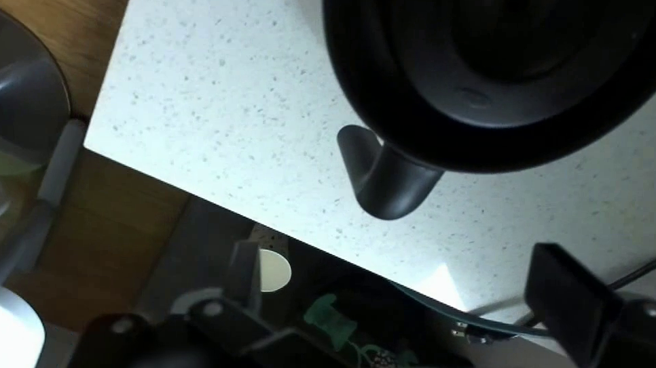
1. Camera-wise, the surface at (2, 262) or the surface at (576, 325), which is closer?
The surface at (576, 325).
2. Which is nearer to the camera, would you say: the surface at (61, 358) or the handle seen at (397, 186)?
The handle seen at (397, 186).
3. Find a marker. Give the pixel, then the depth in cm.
No marker in view, so I can't say.
